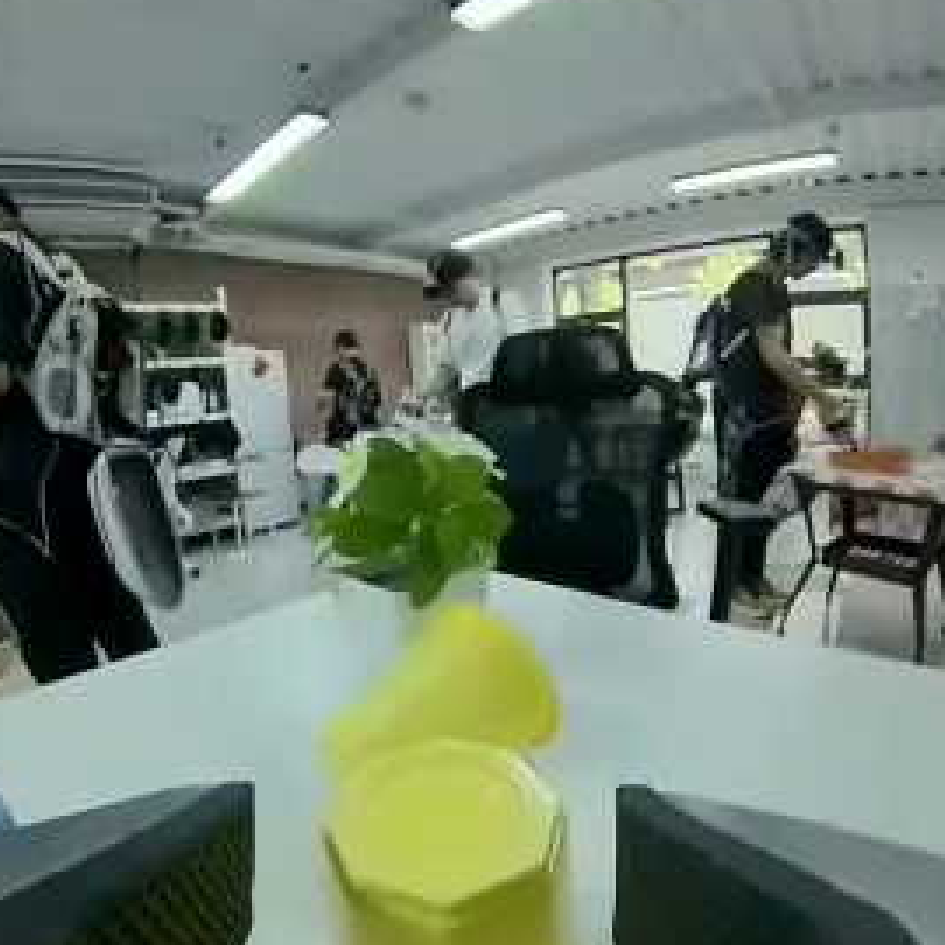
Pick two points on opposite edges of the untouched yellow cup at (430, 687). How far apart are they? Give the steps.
Real size ≈ 7.3 cm
Edges: (355, 701), (545, 666)
Size in the image = √((545 − 355)² + (701 − 666)²) = 193 px
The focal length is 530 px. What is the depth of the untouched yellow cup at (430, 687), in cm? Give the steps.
Depth = focal length × real size / size in the image = 530 × 7.3 / 193 = 20.0 cm
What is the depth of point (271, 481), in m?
4.201
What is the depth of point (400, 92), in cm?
262.0
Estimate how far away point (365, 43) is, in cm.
215.3
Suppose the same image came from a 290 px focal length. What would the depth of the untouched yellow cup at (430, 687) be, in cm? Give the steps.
Depth = focal length × real size / size in the image = 290 × 7.3 / 193 = 11.0 cm
